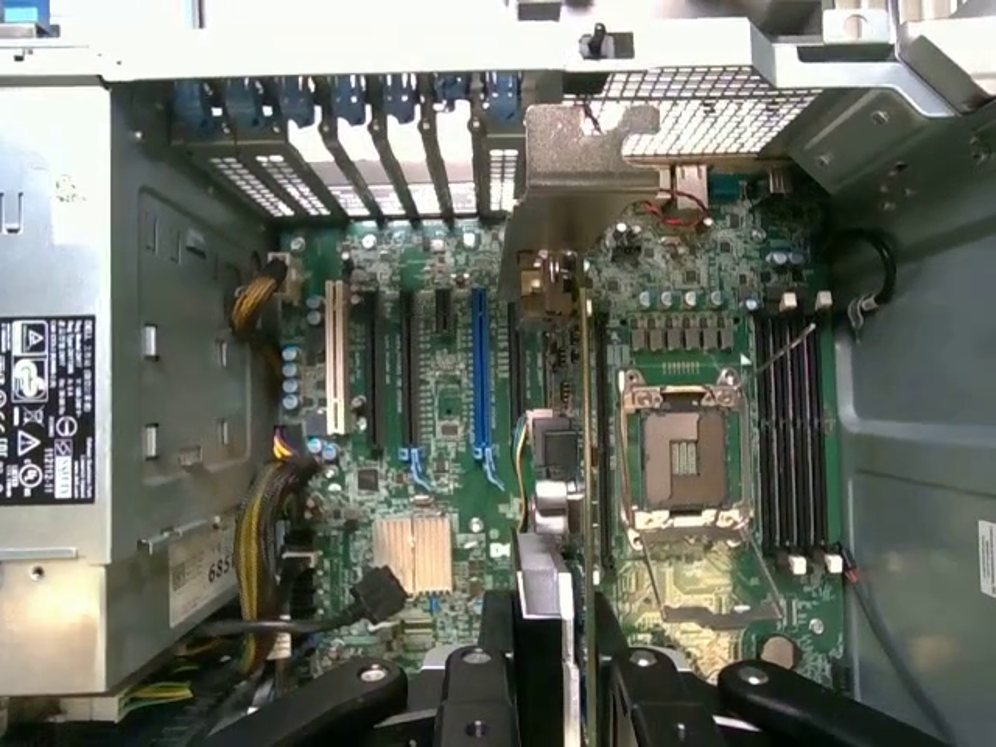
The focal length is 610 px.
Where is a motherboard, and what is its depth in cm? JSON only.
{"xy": [416, 374], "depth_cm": 35.6}
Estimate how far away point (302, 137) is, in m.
0.253
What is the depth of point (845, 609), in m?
0.351
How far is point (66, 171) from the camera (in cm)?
21.0
